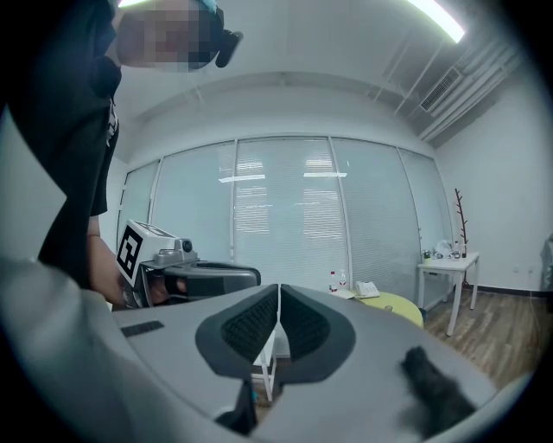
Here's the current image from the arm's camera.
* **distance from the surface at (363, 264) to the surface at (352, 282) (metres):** 0.2
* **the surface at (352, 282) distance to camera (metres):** 1.1
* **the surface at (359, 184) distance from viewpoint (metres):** 1.2
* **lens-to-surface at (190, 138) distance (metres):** 1.4
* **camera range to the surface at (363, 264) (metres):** 1.1
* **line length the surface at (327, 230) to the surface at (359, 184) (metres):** 0.6
